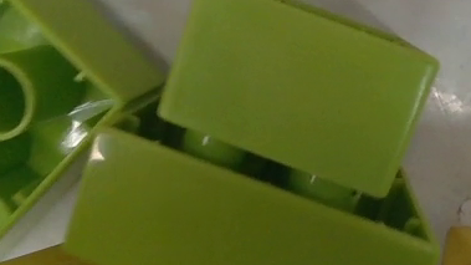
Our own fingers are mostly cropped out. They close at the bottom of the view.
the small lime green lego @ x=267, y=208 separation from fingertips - 3.4cm.
